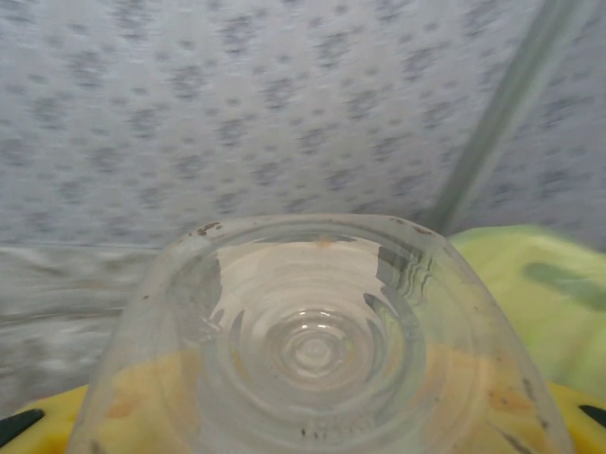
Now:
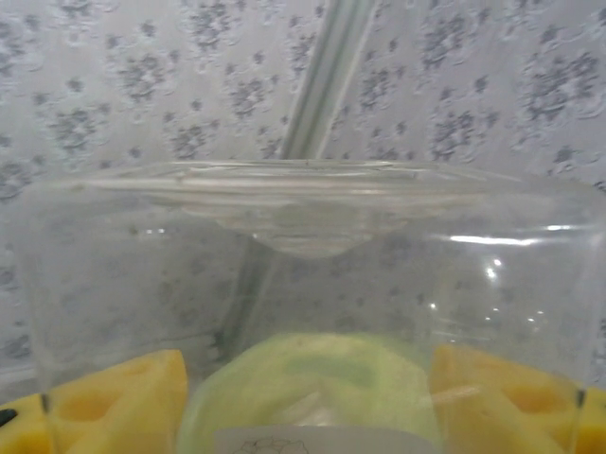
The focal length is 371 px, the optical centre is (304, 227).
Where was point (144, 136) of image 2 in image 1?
[382, 57]
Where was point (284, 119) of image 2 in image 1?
[511, 41]
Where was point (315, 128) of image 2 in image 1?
[547, 47]
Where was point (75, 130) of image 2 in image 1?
[332, 50]
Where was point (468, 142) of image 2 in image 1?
out of view
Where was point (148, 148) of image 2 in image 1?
[382, 69]
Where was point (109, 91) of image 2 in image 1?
[364, 14]
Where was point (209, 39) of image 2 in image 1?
out of view
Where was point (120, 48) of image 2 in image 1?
out of view
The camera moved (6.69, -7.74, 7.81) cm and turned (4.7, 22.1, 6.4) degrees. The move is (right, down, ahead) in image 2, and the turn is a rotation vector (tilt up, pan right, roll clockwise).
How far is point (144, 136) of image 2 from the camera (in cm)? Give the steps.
Match in image 1: (382, 57)
Lens distortion: small
Without the rotation = (382, 57) rotated by (-4.7, -22.1, -6.4) degrees = (220, 93)
Disparity in x = 220 - 144 = 76 px
Pixels from centre = 220 - 304 = -84 px
Depth = (focal length * move right - pixels from centre * move ahead) / disparity = (371 * 6.69 - (-84) * 7.81) / 76 = (2481.99 - (-656.04)) / 76 = 3138.03 / 76 = 41.3 cm
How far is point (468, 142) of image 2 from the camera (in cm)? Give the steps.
Match in image 1: out of view, so can't triangulate
Depth by eye ~ 31.4 cm
